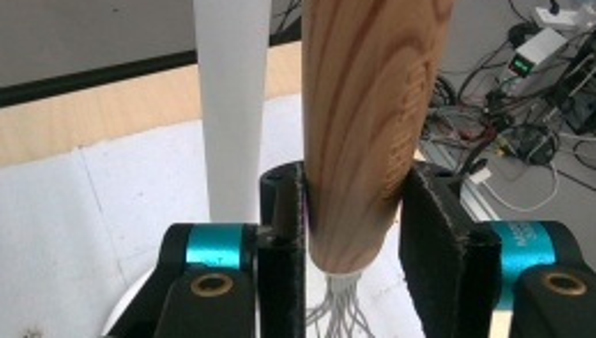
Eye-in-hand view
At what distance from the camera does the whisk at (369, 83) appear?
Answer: 81 millimeters
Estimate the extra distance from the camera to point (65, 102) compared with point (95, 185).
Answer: 77 millimeters
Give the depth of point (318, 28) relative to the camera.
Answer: 80 millimeters
